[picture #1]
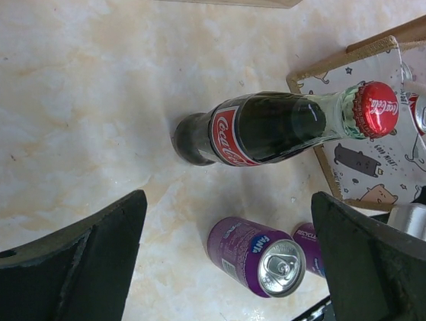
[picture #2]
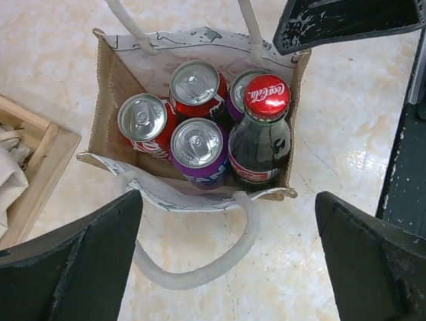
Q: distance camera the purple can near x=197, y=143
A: 0.306 meters
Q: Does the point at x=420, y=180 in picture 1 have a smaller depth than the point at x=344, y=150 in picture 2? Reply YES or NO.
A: YES
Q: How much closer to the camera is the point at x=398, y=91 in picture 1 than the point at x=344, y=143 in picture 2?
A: 0.113 meters
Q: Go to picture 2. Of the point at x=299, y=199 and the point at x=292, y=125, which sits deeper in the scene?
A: The point at x=299, y=199
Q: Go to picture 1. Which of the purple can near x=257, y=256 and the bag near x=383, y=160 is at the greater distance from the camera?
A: The bag
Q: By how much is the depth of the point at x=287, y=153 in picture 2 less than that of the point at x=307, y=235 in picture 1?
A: 0.133 meters
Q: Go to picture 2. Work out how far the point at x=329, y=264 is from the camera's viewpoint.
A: 0.126 meters
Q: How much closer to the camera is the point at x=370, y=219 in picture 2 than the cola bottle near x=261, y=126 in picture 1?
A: 0.098 meters
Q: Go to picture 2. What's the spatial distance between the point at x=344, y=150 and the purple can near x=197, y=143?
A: 0.219 meters
